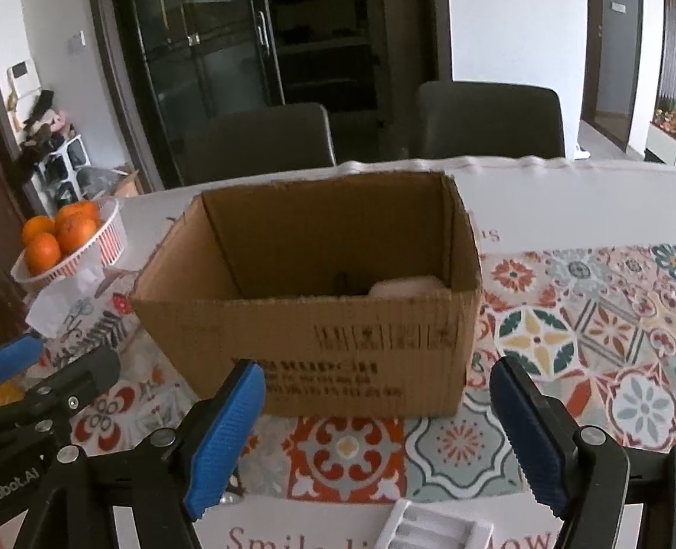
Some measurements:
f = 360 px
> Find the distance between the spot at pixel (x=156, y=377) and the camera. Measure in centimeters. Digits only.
36.2
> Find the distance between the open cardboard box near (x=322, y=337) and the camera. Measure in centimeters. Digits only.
21.6
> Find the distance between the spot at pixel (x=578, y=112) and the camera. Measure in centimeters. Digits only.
123.8
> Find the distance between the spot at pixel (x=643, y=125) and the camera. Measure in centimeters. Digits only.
185.4
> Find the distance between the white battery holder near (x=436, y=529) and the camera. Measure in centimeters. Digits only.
20.5
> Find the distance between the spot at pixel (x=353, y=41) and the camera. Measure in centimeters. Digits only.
147.3
